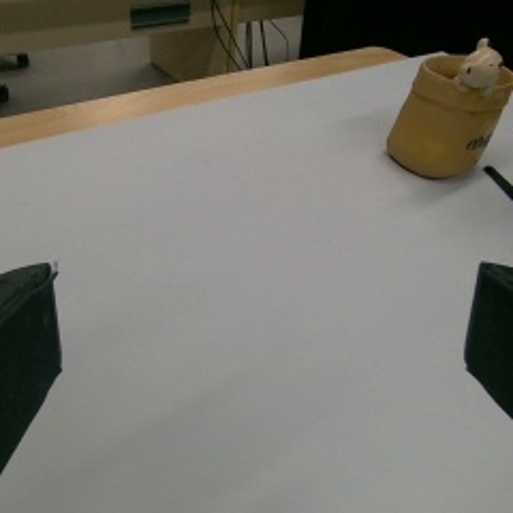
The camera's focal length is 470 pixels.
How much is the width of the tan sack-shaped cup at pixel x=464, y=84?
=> 7.1 centimeters
